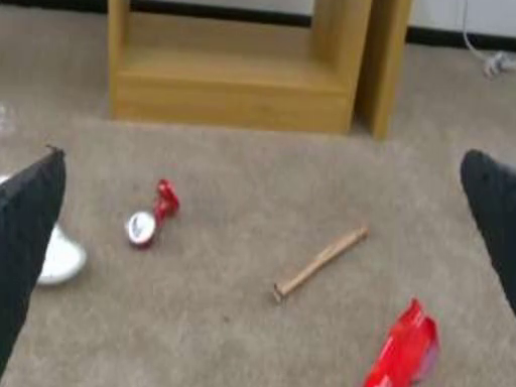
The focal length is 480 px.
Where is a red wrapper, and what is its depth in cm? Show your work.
Pixel: (397, 367)
Endpoints: (374, 364), (412, 385)
Apparent size = sqrt((412 - 374)^2 + (385 - 364)^2) = 43 px
True size: about 5.7 cm
Depth = focal length * true size / apparent size = 480 * 5.7 / 43 = 63.6 cm
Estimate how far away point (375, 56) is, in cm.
118.8
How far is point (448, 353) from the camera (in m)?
0.73
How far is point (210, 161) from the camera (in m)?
1.05
